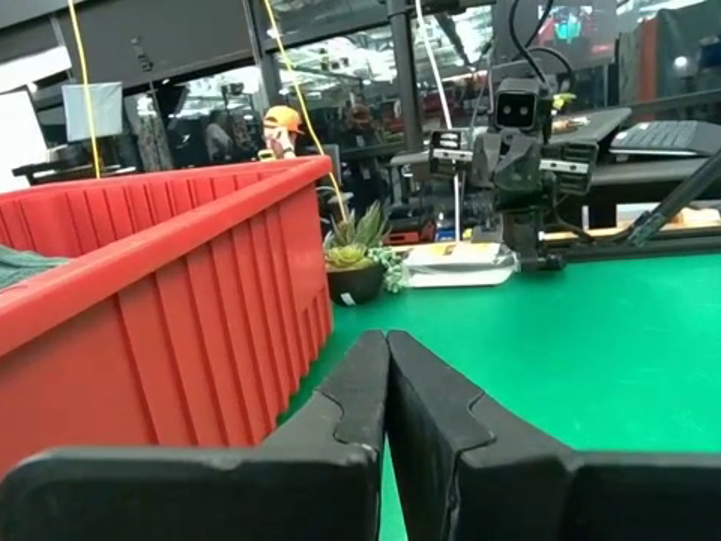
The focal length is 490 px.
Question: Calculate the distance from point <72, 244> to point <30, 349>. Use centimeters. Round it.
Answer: 52 centimeters

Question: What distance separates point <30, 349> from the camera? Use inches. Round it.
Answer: 7 inches

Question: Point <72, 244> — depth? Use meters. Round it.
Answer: 0.62 meters

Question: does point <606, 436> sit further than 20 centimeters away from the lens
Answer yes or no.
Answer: Yes

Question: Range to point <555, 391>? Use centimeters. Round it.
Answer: 41 centimeters

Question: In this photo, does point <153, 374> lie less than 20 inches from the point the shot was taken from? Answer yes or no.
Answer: Yes

